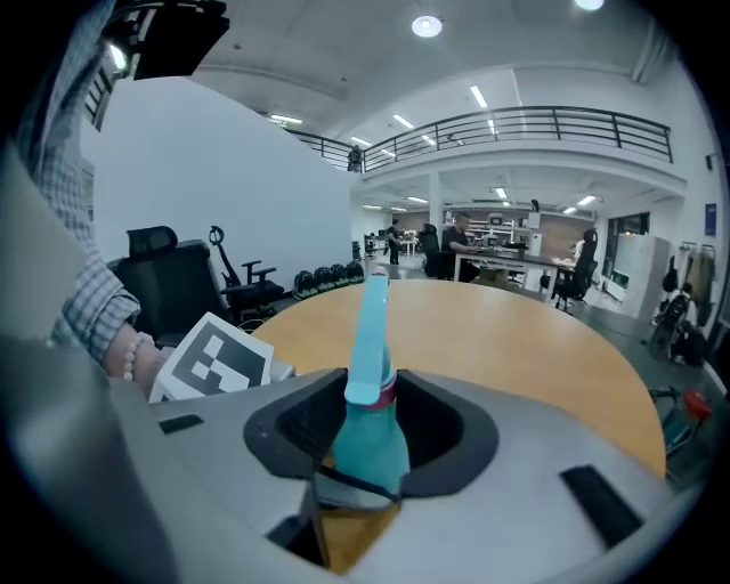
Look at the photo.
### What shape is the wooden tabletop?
The wooden tabletop is round.

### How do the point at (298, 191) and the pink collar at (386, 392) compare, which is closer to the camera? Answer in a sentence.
Pretty sure it's the pink collar at (386, 392).

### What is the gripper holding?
A teal bottle-like object

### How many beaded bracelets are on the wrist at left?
There is one beaded bracelet on the wrist.

